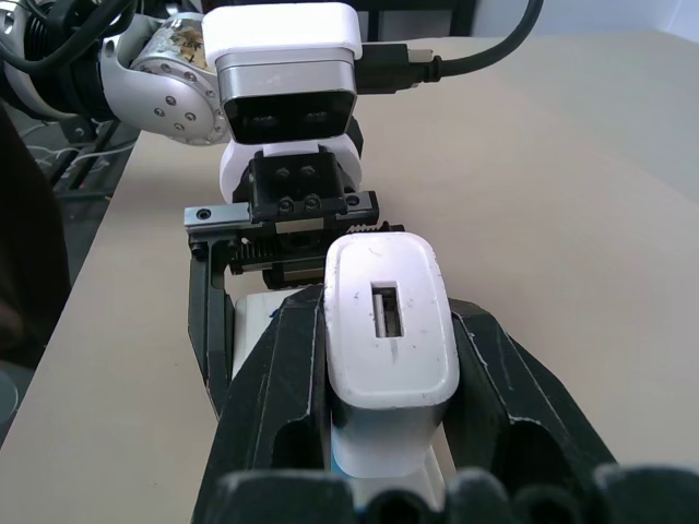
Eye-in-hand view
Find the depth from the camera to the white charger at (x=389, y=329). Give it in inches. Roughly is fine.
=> Approx. 3 in
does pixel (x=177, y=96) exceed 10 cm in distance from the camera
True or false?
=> True
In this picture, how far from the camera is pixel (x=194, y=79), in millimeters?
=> Approx. 216 mm
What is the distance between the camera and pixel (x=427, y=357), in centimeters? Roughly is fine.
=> Approx. 7 cm
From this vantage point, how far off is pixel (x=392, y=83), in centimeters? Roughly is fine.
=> Approx. 15 cm
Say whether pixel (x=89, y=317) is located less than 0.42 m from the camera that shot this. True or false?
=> True
